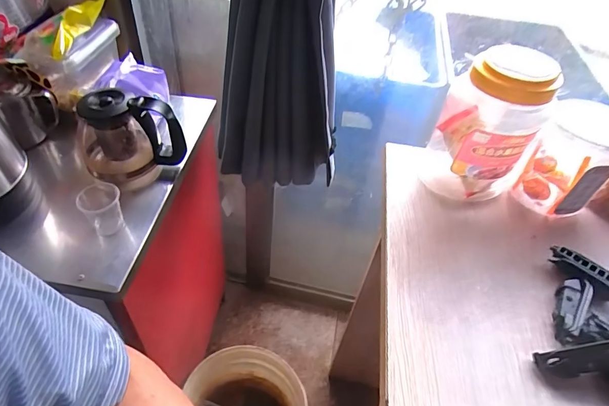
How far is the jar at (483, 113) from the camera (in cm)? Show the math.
Edges: (527, 47), (450, 200)
Actual size ≈ 20.2 cm
Size in the image = √((527 - 450)² + (200 - 47)²) = 171 px
Focal length ≈ 390 px
Distance from the camera = focal length · actual size / size in the image = 390 · 20.2 / 171 = 46.1 cm
